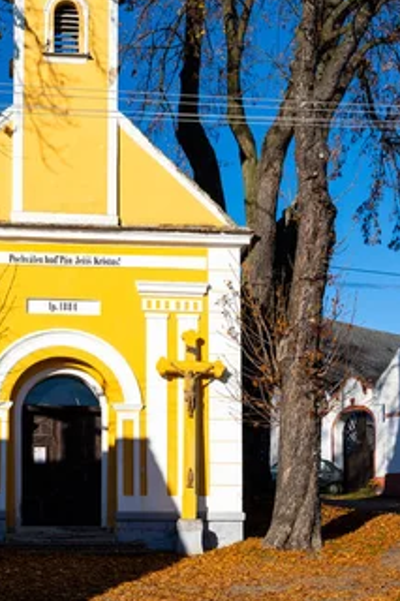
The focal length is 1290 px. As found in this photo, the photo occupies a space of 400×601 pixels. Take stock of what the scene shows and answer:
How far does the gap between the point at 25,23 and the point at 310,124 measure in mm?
5538

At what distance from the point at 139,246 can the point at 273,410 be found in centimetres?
360

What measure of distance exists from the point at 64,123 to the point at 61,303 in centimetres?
317

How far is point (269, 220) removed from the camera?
24.9 metres

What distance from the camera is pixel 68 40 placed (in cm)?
2296

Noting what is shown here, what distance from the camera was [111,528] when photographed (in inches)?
851

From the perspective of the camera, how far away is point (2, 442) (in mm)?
21305

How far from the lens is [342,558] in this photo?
63.3ft

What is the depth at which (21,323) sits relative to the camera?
21.7m

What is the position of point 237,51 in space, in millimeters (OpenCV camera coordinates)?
(756, -5016, 25995)

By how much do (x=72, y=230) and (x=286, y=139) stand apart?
16.9ft

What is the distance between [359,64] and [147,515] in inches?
341

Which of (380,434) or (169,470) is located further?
(380,434)

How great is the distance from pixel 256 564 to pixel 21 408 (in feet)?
17.1

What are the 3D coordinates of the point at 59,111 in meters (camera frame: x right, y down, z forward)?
(-2.45, -3.28, 22.37)

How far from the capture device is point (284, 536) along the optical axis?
20.0 meters

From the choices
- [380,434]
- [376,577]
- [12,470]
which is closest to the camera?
[376,577]

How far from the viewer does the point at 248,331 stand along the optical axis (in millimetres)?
22466

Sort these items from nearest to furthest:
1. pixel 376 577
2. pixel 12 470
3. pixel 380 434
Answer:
pixel 376 577, pixel 12 470, pixel 380 434

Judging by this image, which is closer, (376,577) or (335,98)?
(376,577)

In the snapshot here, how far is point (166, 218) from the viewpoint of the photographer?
881 inches

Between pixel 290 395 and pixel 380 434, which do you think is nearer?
pixel 290 395

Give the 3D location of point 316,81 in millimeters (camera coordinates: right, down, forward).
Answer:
(1973, -3710, 21904)
